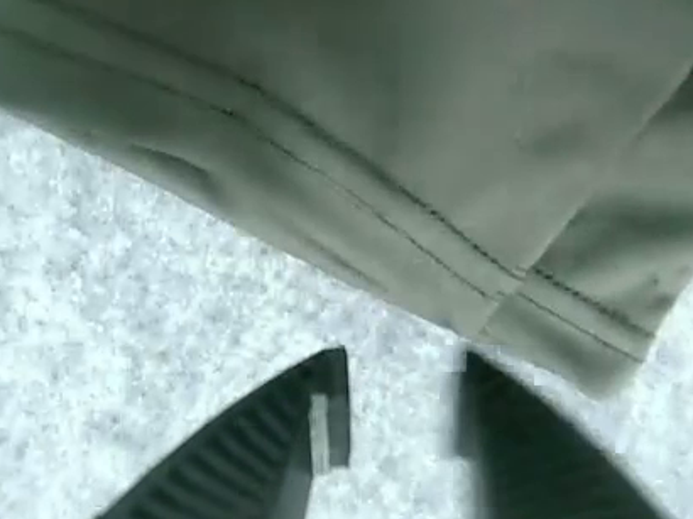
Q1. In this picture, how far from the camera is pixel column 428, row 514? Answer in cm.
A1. 20.0

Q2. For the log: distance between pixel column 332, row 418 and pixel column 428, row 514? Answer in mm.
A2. 92

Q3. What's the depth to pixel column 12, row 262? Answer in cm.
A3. 17.5

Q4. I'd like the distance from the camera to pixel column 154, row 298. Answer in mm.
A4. 177

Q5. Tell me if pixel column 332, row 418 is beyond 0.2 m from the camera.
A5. No

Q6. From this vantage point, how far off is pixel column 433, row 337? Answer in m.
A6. 0.179

